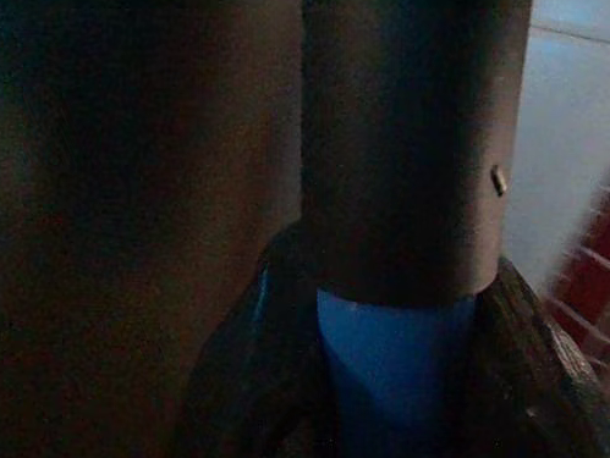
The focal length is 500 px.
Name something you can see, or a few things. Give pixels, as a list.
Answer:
- black grip (416, 114)

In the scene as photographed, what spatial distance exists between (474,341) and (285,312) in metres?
0.03

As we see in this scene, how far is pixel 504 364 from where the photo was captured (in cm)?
6.1

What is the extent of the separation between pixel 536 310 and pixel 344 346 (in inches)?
1.04

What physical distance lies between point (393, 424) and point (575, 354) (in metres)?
0.03

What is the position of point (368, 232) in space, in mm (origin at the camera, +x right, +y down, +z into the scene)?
(8, 0, 58)

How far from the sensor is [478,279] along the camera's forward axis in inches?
2.43

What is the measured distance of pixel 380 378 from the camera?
0.06 m

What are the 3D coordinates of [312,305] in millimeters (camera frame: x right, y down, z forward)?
(1, 10, 64)

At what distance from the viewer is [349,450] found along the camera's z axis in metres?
0.07

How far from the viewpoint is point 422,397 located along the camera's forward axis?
63mm

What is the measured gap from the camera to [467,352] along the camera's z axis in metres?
0.07

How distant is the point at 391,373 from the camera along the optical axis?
6.0 centimetres

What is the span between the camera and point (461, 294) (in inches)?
2.39
